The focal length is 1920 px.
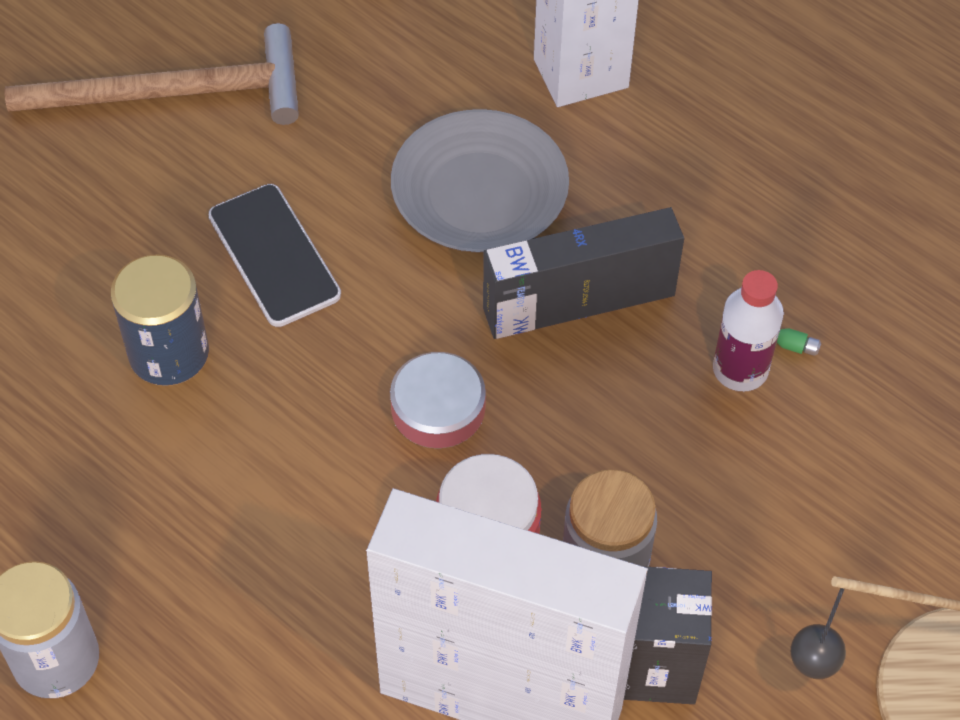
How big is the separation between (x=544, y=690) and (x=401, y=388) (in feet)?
1.15

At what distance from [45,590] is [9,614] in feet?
0.11

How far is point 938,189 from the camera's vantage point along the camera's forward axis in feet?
6.14

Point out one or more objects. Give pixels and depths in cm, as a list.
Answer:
- can (438,399): 170.2 cm
- ball (817,653): 147.6 cm

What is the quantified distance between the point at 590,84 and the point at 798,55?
22.5 cm

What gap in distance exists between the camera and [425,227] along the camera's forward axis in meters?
1.82

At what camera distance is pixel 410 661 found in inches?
59.50

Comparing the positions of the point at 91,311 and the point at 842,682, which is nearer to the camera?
the point at 842,682

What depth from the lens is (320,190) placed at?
186.7cm

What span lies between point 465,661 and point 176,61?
77.8cm

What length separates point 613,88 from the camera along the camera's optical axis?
1.93 metres

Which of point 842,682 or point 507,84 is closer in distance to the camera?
point 842,682

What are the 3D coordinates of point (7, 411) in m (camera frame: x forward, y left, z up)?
(1.733, 0.427, -0.047)

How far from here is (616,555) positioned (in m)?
1.57

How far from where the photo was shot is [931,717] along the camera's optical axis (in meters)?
1.57

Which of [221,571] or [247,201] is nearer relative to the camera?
[221,571]

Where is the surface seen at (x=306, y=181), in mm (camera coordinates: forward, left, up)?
(1873, 169, 174)

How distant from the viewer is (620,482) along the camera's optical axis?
5.215 ft
